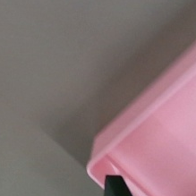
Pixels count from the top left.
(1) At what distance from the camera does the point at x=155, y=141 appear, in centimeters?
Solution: about 61.6 centimeters
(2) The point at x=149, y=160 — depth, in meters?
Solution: about 0.626 meters
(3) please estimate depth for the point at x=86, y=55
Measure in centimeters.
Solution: about 57.0 centimeters
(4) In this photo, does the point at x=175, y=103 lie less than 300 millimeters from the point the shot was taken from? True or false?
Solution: false
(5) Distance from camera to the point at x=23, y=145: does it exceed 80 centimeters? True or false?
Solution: false
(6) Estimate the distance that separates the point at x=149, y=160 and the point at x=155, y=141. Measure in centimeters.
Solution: about 3.5 centimeters
